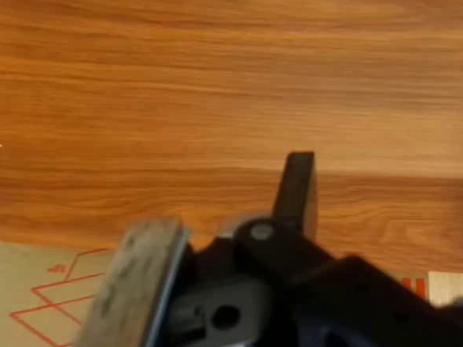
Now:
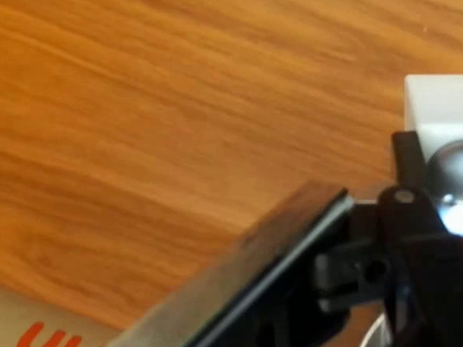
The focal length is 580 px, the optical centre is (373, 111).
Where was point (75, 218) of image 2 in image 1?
[239, 198]
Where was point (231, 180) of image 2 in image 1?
[349, 140]
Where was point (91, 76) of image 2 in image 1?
[211, 97]
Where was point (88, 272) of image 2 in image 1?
hidden
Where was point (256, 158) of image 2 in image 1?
[364, 119]
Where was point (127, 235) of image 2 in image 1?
hidden
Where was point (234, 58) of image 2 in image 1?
[320, 50]
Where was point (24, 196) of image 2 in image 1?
[196, 194]
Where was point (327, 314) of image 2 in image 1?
on the gripper
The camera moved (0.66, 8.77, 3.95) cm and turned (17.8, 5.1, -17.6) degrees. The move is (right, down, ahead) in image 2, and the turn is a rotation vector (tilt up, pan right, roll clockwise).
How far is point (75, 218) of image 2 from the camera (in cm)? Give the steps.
Match in image 1: (239, 198)
Lens distortion: small
With the camera's turn undone = (239, 198) rotated by (-17.8, -5.1, 17.6) degrees = (116, 339)
Shift in y = 339 - 218 = 121 px
Pixels from centre = 339 - 111 = 228 px
Depth = (focal length · move down - pixels from centre · move ahead) / shift = (580 · 8.77 - 228 · 3.95) / 121 = (5086.6 - 900.6) / 121 = 4186 / 121 = 34.6 cm
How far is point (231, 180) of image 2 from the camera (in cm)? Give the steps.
Match in image 1: (349, 140)
Lens distortion: small
With the camera's turn undone = (349, 140) rotated by (-17.8, -5.1, 17.6) degrees = (257, 310)
Shift in y = 310 - 180 = 130 px
Pixels from centre = 310 - 111 = 199 px
Depth = (focal length · move down - pixels from centre · move ahead) / shift = (580 · 8.77 - 199 · 3.95) / 130 = (5086.6 - 786.05) / 130 = 4300.55 / 130 = 33.1 cm
